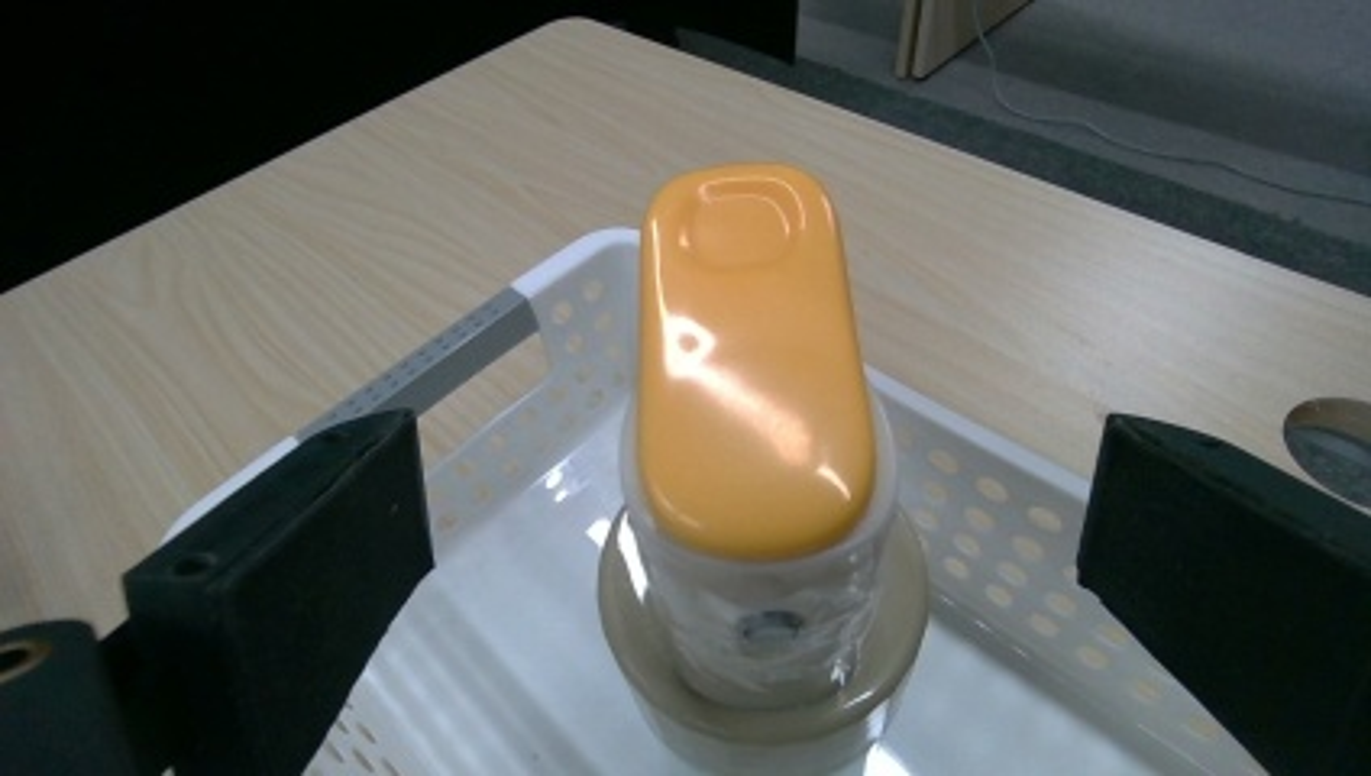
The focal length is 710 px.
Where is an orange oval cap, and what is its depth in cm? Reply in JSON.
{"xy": [755, 412], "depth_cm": 7.8}
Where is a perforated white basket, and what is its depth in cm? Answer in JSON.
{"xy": [493, 690], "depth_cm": 22.2}
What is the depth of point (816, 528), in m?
0.07
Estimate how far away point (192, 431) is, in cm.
30.8
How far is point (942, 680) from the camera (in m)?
0.21
